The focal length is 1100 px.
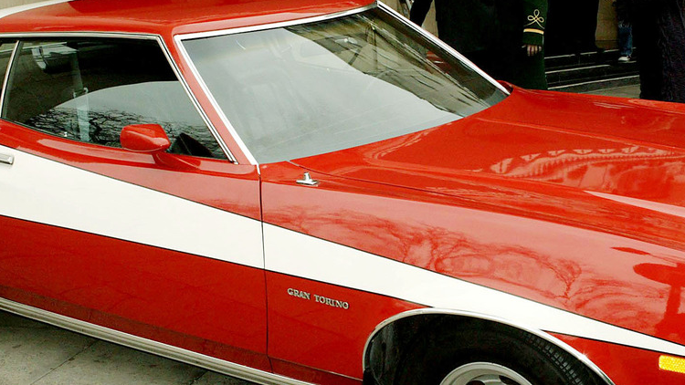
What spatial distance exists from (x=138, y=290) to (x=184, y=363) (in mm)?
758

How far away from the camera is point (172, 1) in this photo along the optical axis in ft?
15.2

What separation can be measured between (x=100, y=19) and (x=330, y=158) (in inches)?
48.7

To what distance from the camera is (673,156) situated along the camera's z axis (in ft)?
12.0

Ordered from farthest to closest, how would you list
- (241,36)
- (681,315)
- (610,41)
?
1. (610,41)
2. (241,36)
3. (681,315)

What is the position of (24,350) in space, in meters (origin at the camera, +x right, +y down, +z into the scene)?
(-1.46, 0.73, 5.08)

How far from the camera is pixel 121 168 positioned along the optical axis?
3.96m

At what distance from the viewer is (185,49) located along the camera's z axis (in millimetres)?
3974

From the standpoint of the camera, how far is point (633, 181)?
3.38 metres

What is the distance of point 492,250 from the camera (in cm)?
307

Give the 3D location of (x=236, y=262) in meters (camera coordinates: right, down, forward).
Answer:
(-0.35, 0.23, 3.61)

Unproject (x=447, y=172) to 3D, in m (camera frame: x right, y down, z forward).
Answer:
(0.34, -0.06, 3.51)

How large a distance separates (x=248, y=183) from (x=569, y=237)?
1.13 m

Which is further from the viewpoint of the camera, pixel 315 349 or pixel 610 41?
pixel 610 41

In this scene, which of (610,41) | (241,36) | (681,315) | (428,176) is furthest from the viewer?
(610,41)

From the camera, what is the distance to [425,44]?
476 cm

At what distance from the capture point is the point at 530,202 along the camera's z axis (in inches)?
126

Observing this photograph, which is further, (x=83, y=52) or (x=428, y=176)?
(x=83, y=52)

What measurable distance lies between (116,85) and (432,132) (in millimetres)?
1208

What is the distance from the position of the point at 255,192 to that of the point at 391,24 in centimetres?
146

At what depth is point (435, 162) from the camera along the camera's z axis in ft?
11.9

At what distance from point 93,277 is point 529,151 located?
5.44 ft

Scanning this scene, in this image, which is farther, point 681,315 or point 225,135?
point 225,135
